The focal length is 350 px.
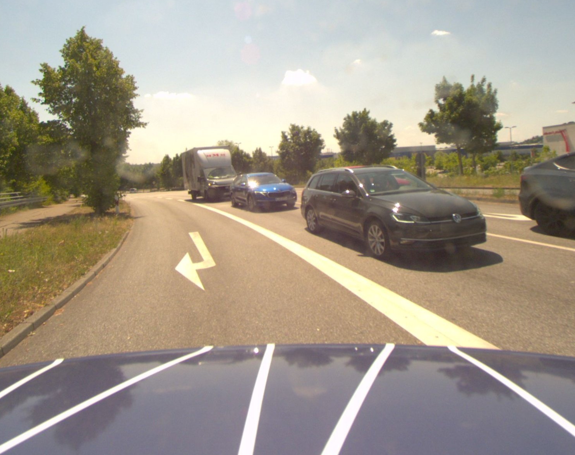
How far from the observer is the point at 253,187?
13812 millimetres

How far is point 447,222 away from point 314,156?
44847mm

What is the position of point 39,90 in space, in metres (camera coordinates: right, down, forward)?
(-10.20, -5.54, 13.25)

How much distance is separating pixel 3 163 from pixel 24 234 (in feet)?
19.3

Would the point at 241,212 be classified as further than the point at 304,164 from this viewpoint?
No

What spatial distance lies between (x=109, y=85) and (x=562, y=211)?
16257 millimetres

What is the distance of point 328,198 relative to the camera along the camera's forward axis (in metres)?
7.33

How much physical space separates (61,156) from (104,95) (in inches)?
156

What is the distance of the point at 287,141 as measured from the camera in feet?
163

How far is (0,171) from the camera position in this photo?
14229 mm

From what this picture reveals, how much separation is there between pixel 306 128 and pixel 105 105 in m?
36.7

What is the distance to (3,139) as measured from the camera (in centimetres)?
1447

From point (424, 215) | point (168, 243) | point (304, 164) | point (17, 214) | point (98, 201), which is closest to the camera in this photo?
point (424, 215)

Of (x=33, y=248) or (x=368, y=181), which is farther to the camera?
(x=33, y=248)

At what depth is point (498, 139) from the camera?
115ft

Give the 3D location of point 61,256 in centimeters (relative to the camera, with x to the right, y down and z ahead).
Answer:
(-431, 54, 669)

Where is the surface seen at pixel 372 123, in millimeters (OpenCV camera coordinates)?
(9646, -11939, 39524)

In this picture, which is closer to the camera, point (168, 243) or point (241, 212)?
point (168, 243)

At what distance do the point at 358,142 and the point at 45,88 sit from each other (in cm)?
3380

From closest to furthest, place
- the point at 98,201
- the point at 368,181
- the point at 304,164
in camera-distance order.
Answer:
the point at 368,181 → the point at 98,201 → the point at 304,164

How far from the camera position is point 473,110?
26309 millimetres

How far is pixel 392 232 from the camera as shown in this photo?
555cm

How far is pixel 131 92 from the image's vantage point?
598 inches
